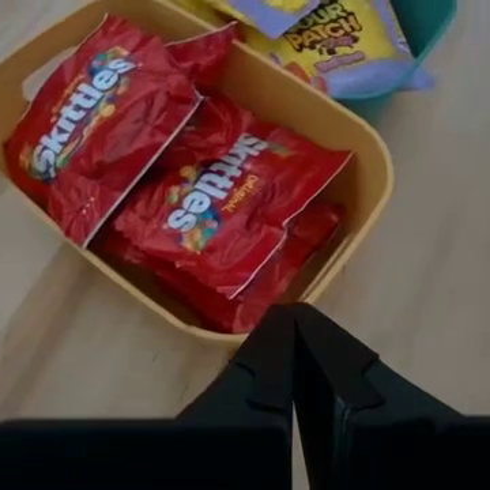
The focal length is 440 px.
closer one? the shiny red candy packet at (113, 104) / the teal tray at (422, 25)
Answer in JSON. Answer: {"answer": "shiny red candy packet"}
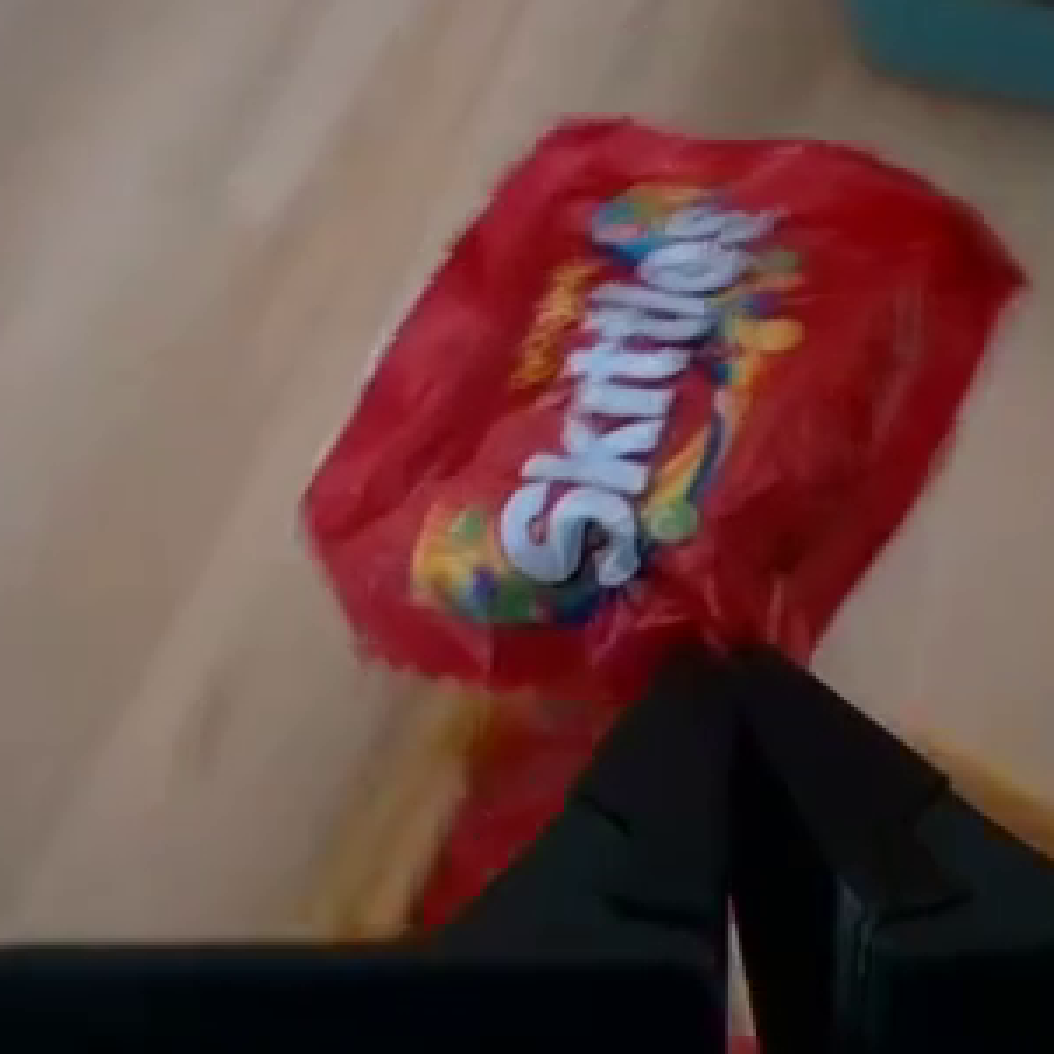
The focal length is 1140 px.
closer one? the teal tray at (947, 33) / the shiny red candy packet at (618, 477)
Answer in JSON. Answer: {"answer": "shiny red candy packet"}
